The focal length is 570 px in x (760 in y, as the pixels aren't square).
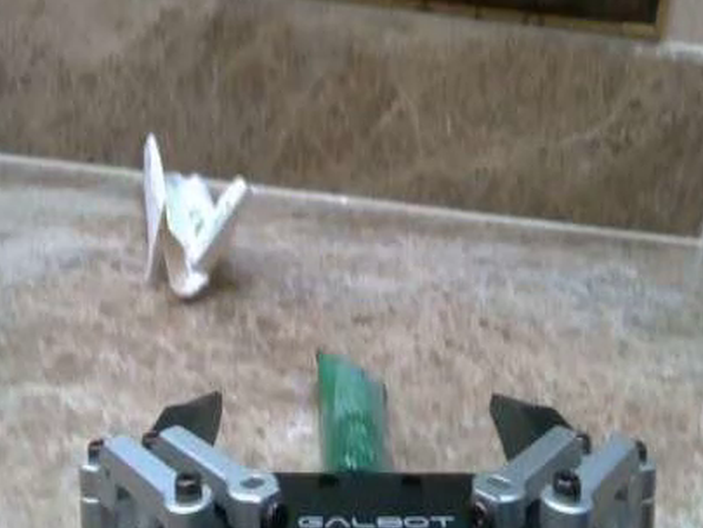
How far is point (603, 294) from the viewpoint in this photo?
15.78 inches

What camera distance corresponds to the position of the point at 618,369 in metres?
0.326

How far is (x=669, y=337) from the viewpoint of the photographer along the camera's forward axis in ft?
1.192

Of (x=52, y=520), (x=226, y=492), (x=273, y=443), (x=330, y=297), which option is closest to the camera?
(x=226, y=492)

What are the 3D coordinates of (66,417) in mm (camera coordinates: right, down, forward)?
(-123, 50, 241)

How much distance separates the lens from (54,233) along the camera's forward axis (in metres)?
0.378

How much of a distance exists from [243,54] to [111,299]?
0.676 ft

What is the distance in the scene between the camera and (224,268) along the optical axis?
36.7cm

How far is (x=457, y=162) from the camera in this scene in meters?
0.484

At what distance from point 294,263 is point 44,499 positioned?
8.00 inches

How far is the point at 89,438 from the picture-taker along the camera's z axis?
234mm

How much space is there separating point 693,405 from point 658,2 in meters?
0.265

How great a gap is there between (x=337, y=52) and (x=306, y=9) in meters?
0.036

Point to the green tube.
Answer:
(353,412)

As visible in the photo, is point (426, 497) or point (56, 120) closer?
point (426, 497)

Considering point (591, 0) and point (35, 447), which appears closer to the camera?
point (35, 447)

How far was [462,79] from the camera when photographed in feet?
1.526

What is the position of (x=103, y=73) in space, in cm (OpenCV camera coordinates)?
(-20.9, -12.0, 46.2)
